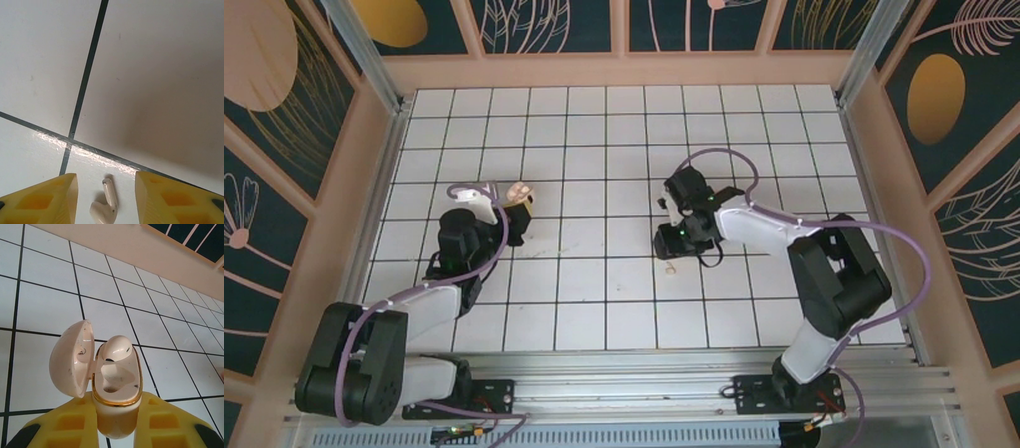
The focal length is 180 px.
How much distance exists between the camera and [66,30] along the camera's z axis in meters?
0.107

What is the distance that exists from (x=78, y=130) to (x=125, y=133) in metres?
0.031

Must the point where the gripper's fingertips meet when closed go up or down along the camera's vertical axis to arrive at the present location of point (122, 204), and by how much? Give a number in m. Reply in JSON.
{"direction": "down", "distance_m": 0.027}

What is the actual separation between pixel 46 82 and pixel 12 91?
0.089 ft

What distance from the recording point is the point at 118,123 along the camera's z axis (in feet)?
0.369

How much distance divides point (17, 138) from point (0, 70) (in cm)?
4.9

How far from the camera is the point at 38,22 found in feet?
0.359

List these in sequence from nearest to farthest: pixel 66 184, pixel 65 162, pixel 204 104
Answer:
pixel 66 184 < pixel 204 104 < pixel 65 162

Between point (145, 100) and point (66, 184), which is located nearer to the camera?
point (66, 184)

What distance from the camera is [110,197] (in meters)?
0.123

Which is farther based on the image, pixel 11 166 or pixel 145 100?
pixel 11 166

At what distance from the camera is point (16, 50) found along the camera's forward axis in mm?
116

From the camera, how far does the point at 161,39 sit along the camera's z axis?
99 mm

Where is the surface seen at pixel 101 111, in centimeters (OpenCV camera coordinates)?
(-0.7, 0.0, 11.3)

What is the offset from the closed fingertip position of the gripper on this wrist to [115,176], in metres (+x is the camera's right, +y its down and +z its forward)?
(0.005, 0.007, 0.027)

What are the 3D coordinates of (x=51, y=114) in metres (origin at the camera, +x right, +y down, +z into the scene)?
(-0.040, 0.002, 0.120)

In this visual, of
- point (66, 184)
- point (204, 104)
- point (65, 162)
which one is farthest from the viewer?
point (65, 162)

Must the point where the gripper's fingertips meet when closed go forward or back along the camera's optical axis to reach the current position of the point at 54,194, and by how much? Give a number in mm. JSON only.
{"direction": "back", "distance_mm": 26}

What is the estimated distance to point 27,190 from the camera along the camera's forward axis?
70 mm

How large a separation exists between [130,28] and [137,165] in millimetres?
80

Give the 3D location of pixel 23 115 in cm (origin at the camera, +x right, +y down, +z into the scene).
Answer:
(-6.2, 0.2, 12.5)

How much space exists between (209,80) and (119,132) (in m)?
0.056

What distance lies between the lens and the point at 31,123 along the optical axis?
0.408 ft

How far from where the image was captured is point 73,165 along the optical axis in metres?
0.125

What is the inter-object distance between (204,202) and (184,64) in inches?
2.63

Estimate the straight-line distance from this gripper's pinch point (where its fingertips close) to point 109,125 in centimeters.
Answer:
3.4
